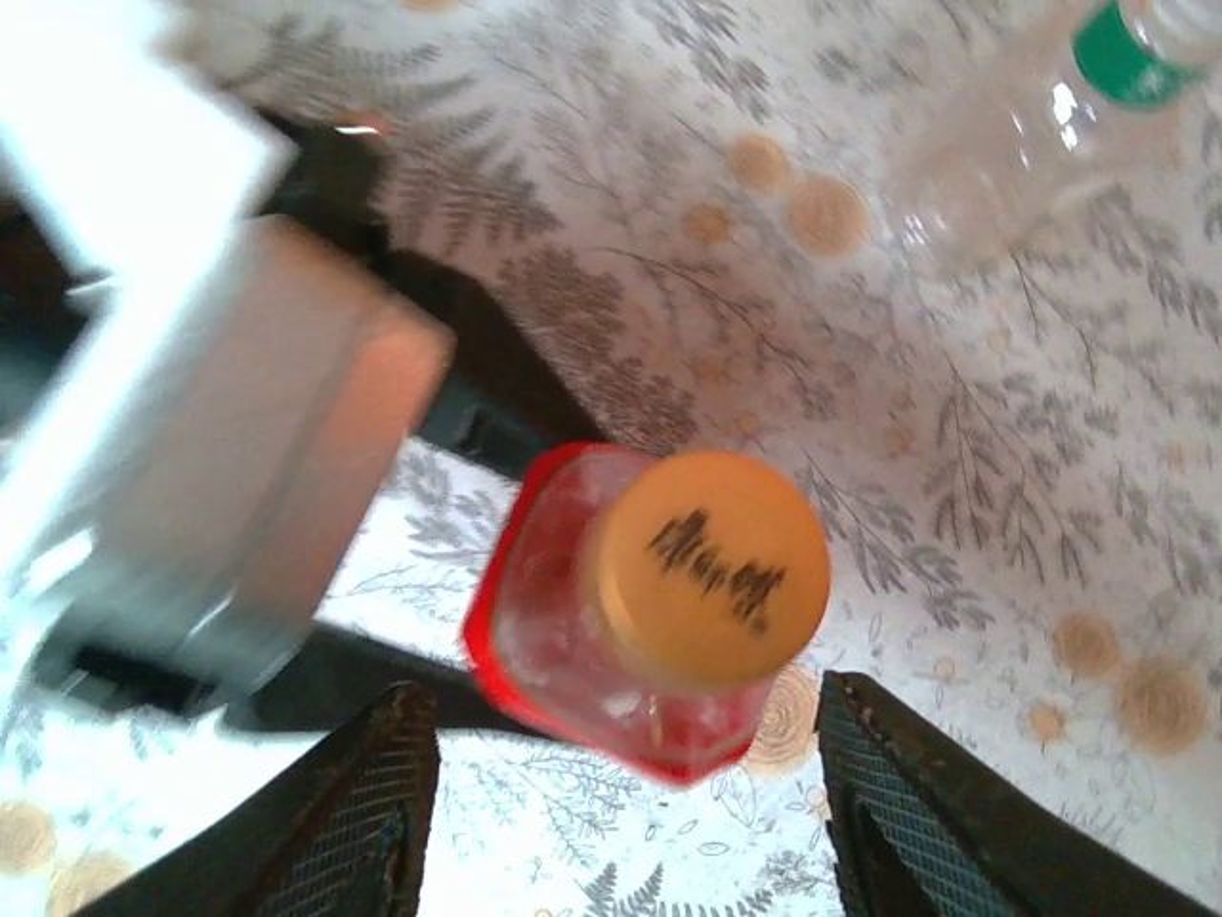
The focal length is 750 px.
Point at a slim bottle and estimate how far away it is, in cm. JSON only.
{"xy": [1075, 106], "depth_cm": 23.3}
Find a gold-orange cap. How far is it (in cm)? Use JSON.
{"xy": [711, 572], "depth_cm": 8.9}
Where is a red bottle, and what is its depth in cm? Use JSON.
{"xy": [652, 591], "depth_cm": 8.7}
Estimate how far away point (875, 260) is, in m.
0.34
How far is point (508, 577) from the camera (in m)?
0.13
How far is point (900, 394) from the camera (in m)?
0.33
